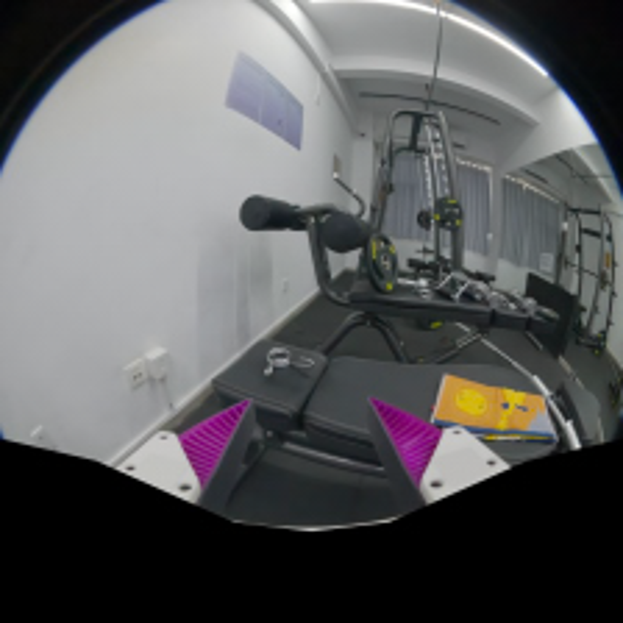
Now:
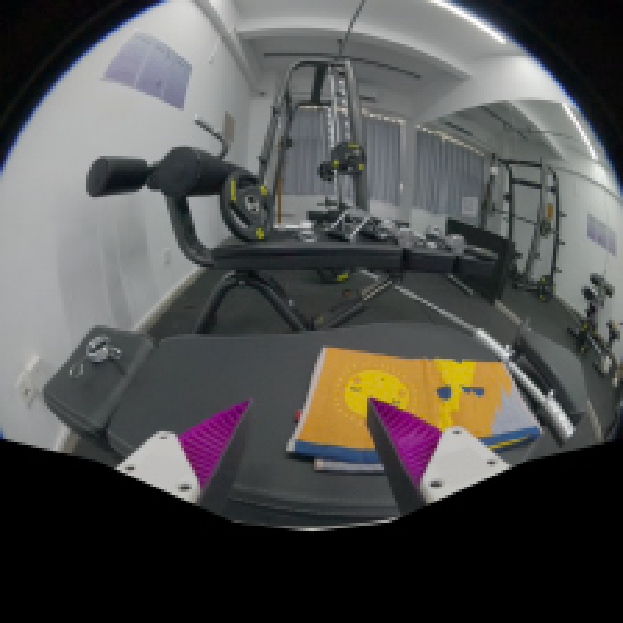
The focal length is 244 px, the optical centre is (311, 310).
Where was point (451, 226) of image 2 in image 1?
[531, 283]
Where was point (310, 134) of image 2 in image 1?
[407, 180]
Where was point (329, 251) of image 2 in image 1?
[439, 307]
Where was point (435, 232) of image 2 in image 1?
[515, 294]
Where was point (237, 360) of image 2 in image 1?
[393, 376]
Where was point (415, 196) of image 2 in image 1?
[502, 247]
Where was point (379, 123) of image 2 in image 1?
[469, 170]
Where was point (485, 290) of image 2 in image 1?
[551, 346]
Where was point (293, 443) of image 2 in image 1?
[432, 420]
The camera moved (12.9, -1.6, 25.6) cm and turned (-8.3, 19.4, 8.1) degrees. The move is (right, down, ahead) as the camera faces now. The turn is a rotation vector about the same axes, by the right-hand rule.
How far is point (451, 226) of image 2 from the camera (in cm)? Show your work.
In image 1: (531, 283)
Lens distortion: too large to triangulate
Depth by eye ≈ 270.3 cm
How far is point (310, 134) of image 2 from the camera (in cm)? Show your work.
In image 1: (407, 180)
Lens distortion: too large to triangulate
Depth by eye ≈ 353.9 cm
